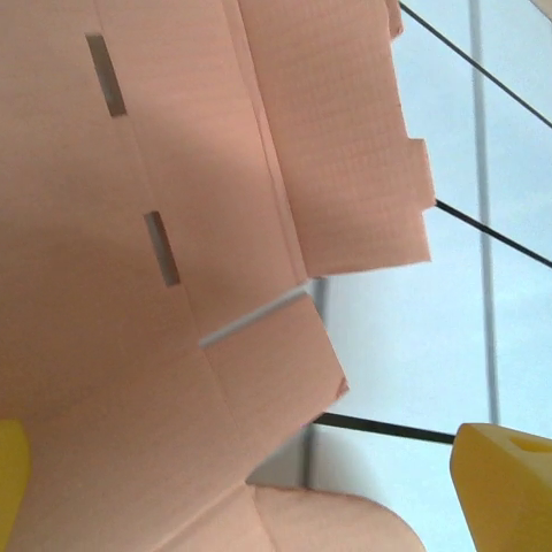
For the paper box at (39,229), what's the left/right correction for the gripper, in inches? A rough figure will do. 2 inches to the left
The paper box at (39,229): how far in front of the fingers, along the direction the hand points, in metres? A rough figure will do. 0.03 metres
